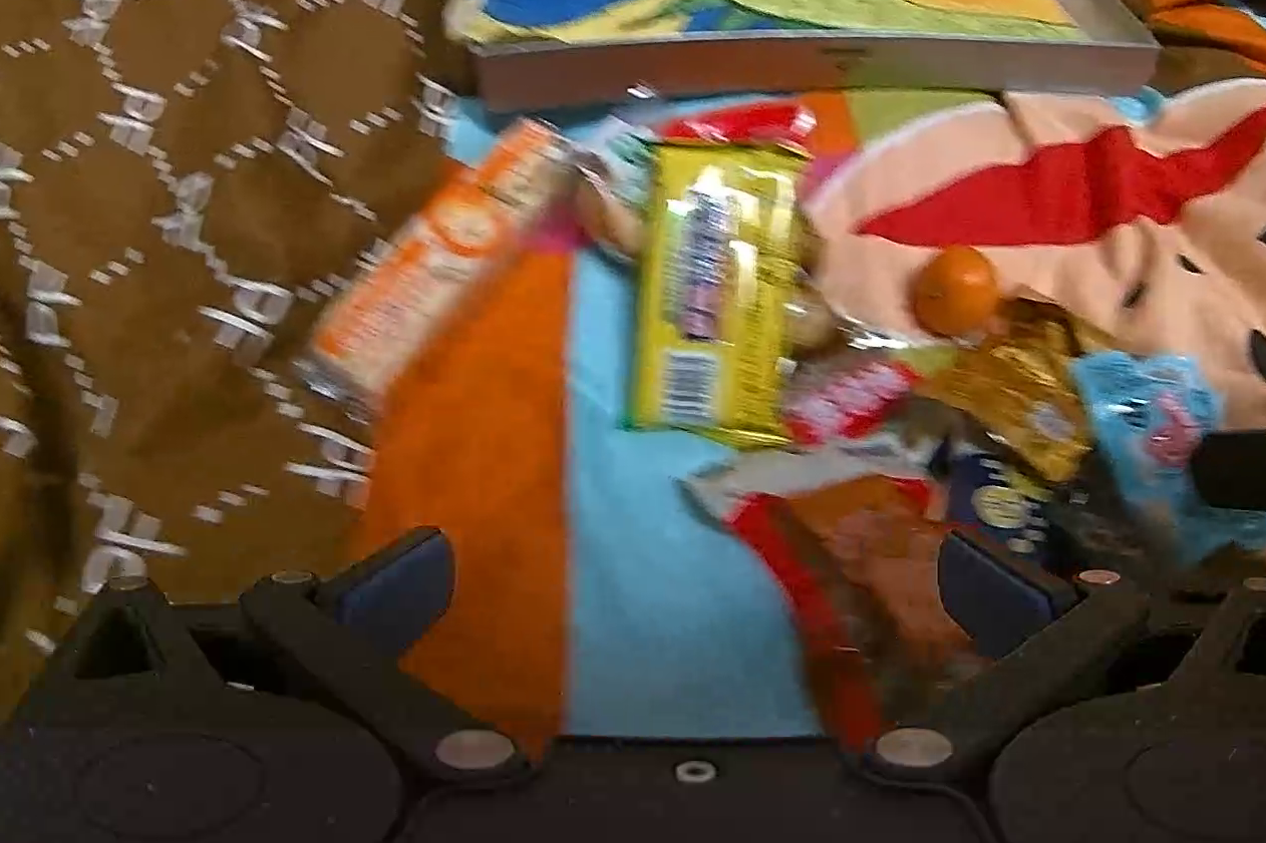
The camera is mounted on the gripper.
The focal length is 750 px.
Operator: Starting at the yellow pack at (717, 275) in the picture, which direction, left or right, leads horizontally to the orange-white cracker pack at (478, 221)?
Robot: left
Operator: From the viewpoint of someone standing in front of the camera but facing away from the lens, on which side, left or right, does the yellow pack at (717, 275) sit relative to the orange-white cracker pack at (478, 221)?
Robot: right
